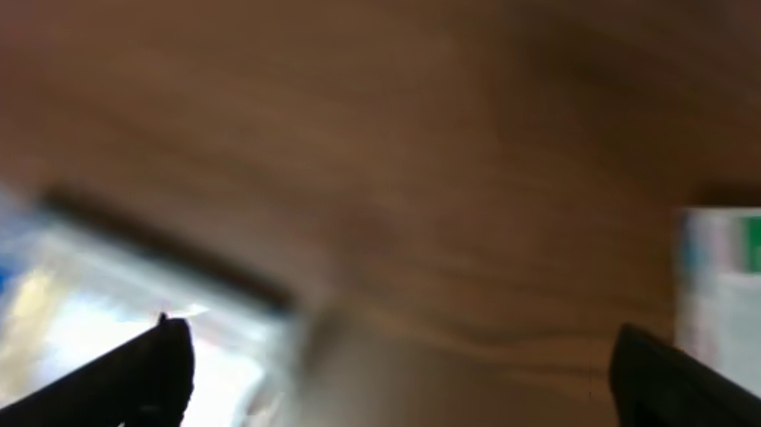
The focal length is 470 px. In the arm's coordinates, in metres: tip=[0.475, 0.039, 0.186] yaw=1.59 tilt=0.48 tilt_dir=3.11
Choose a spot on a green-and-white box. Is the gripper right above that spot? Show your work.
Green-and-white box: at (742, 311)
Where the gripper would land: (392, 260)
Offset right in the image: about 0.200 m
Offset up in the image: about -0.025 m
Image right, in the arm's axes = (cos(yaw), sin(yaw)) = (cos(1.59), sin(1.59)) = (-0.019, 1.000)
Image up, in the arm's axes = (-sin(yaw), cos(yaw)) = (-1.000, -0.019)
Move = offset right * image right + offset up * image up = 0.200 * (-0.019, 1.000) + (-0.025) * (-1.000, -0.019) = (0.021, 0.200) m
Goal = tip + move = (0.475, 0.039) + (0.021, 0.200) = (0.496, 0.239) m
Distance to move = sqrt(0.021^2 + 0.200^2) = 0.201 m
Lined up (within 0.02 m)? 0.201 >= 0.02, so no
